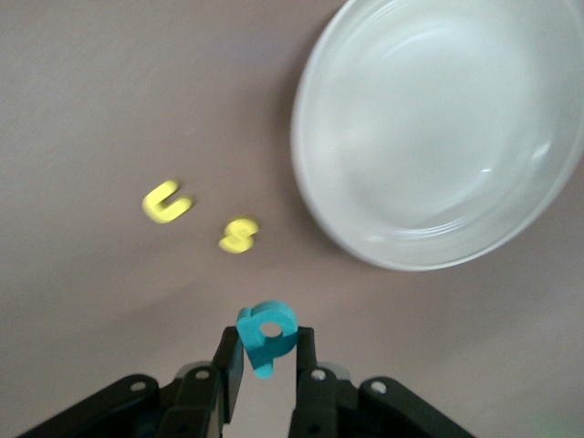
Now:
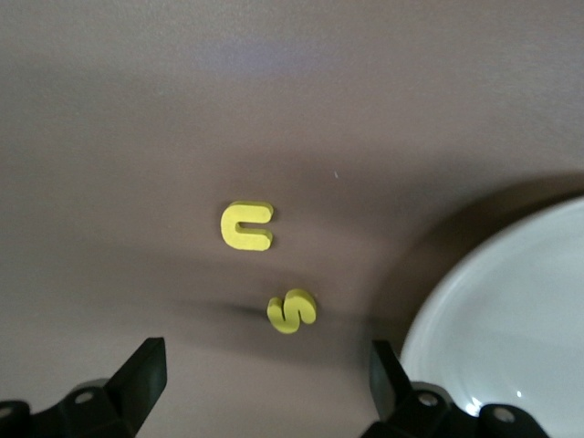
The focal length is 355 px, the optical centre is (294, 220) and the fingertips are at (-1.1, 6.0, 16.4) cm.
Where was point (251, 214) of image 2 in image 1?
[162, 193]
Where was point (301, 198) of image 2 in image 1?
[185, 160]
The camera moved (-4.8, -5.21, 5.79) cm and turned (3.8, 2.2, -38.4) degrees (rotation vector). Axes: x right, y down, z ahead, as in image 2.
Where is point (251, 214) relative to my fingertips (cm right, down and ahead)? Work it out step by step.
Match in image 1: (162, 193)
Lens distortion: small
Without the rotation = (162, 193) rotated by (-3.8, -2.2, 38.4) degrees = (187, 134)
Shift in y = 134 - 214 = -80 px
Pixels from centre = 134 - 220 = -86 px
Depth = (focal length × move down - pixels from centre × move ahead) / shift = (355 × (-5.21) - (-86) × 5.79) / (-80) = (-1849.55 - (-497.94)) / (-80) = -1351.61 / (-80) = 16.9 cm
Right of the camera = (x - centre x) × depth / focal length = (251 - 294) × 16.9 / 355 = -2.0 cm
Down from the camera = (y - centre y) × depth / focal length = (214 - 220) × 16.9 / 355 = -0.3 cm
Offset = (right, down, depth) - fingertips = (-2.0, -0.3, 16.9) - (-1.1, 6.0, 16.4) = (-0.9, -6.3, 0.5) cm
If I closed now, would that point be between the fingertips? no
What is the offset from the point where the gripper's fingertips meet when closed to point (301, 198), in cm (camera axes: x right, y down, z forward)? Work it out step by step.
Match in image 1: (185, 160)
Lens distortion: small
Without the rotation = (185, 160) rotated by (-3.8, -2.2, 38.4) degrees = (226, 123)
Shift in x = 226 - 301 = -75 px
Pixels from centre = 226 - 294 = -68 px
Depth = (focal length × move right - pixels from centre × move ahead) / shift = (355 × (-4.8) - (-68) × 5.79) / (-75) = (-1704 - (-393.72)) / (-75) = -1310.28 / (-75) = 17.5 cm
Right of the camera = (x - centre x) × depth / focal length = (301 - 294) × 17.5 / 355 = 0.3 cm
Down from the camera = (y - centre y) × depth / focal length = (198 - 220) × 17.5 / 355 = -1.1 cm
Offset = (right, down, depth) - fingertips = (0.3, -1.1, 17.5) - (-1.1, 6.0, 16.4) = (1.4, -7.1, 1.1) cm
If I closed now, would that point be between the fingertips? no
